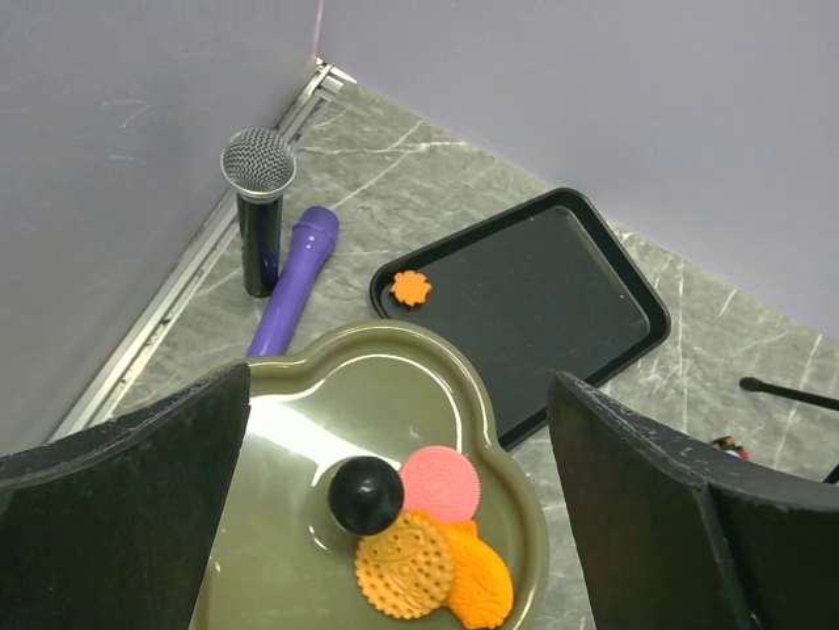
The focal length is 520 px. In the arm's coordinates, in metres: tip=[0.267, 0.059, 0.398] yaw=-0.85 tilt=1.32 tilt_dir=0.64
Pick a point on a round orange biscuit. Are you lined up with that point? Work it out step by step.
Round orange biscuit: at (403, 563)
Going straight down, the gripper lands at: (336, 454)
Gap right in the picture ≈ 0.032 m
Gap up in the picture ≈ -0.052 m
Picture right, in the arm's axes = (cos(yaw), sin(yaw)) = (cos(-0.85), sin(-0.85)) = (0.660, -0.751)
Picture up, in the arm's axes = (-sin(yaw), cos(yaw)) = (0.751, 0.660)
Move = gap right × picture right + gap up × picture up = 0.032 × (0.660, -0.751) + (-0.052) × (0.751, 0.660) = (-0.018, -0.058) m
Goal = tip + move = (0.267, 0.059) + (-0.018, -0.058) = (0.249, 0.001) m
Distance to move = √((-0.018)² + (-0.058)²) = 0.061 m
Lined up (within 0.02 m)? 0.061 ≥ 0.02, so no
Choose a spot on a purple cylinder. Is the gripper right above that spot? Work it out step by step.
Purple cylinder: at (316, 230)
Going straight down, the gripper lands at: (336, 454)
Gap right in the picture ≈ -0.014 m
Gap up in the picture ≈ 0.264 m
Picture right, in the arm's axes = (cos(yaw), sin(yaw)) = (cos(-0.85), sin(-0.85)) = (0.660, -0.751)
Picture up, in the arm's axes = (-sin(yaw), cos(yaw)) = (0.751, 0.660)
Move = gap right × picture right + gap up × picture up = -0.014 × (0.660, -0.751) + 0.264 × (0.751, 0.660) = (0.189, 0.185) m
Goal = tip + move = (0.267, 0.059) + (0.189, 0.185) = (0.456, 0.244) m
Distance to move = √(0.189² + 0.185²) = 0.264 m
Lined up (within 0.02 m)? 0.264 ≥ 0.02, so no
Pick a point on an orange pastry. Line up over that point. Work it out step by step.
Orange pastry: at (412, 288)
Going straight down, the gripper lands at: (336, 454)
Gap right in the picture ≈ 0.099 m
Gap up in the picture ≈ 0.226 m
Picture right, in the arm's axes = (cos(yaw), sin(yaw)) = (cos(-0.85), sin(-0.85)) = (0.660, -0.751)
Picture up, in the arm's axes = (-sin(yaw), cos(yaw)) = (0.751, 0.660)
Move = gap right × picture right + gap up × picture up = 0.099 × (0.660, -0.751) + 0.226 × (0.751, 0.660) = (0.235, 0.075) m
Goal = tip + move = (0.267, 0.059) + (0.235, 0.075) = (0.502, 0.134) m
Distance to move = √(0.235² + 0.075²) = 0.247 m
Lined up before moving (within 0.02 m)? 0.247 ≥ 0.02, so no
